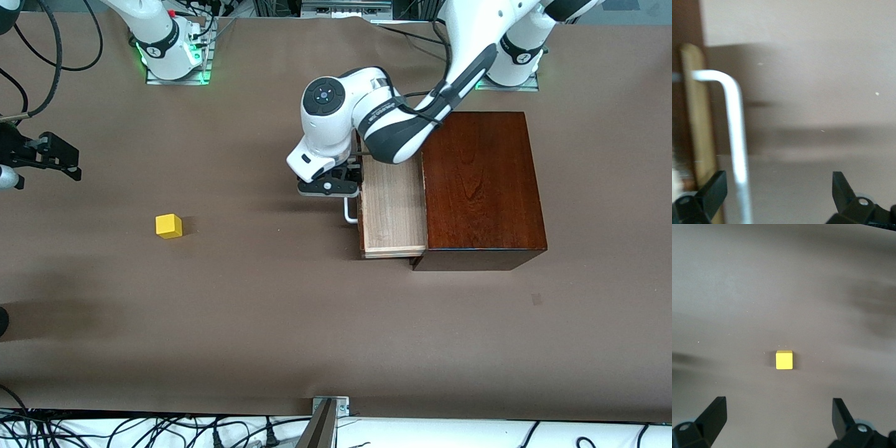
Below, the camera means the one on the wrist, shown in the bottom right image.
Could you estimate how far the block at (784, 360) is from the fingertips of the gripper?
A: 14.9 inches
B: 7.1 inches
A: 14.9 inches
